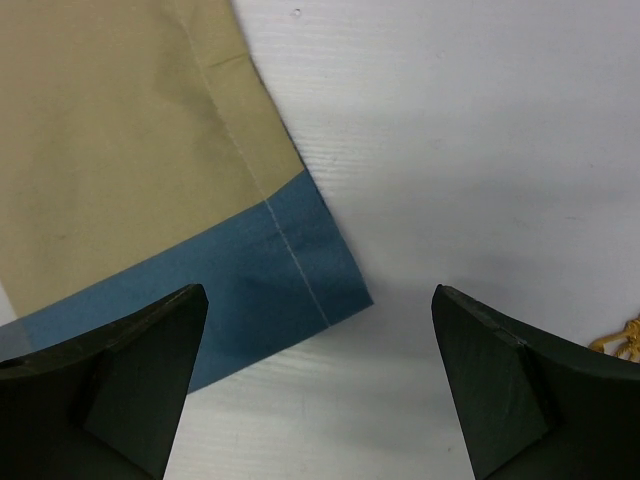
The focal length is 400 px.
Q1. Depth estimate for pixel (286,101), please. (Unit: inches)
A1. That's 7.0 inches.

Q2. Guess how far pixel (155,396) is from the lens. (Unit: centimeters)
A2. Pixel (155,396) sits about 10.6 centimeters away.

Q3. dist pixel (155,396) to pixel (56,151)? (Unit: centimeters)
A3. Close to 13.8 centimeters.

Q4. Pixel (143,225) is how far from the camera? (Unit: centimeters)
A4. Around 18.5 centimeters.

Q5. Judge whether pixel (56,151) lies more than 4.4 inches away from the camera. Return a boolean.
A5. True

